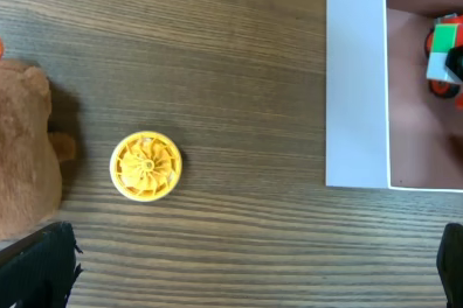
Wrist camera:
Cutting the print down the middle and keeping only the right piece, would you still have most of the yellow disc?
No.
Of the gripper's right or left sides in the wrist camera view, which one has the yellow disc?
Left.
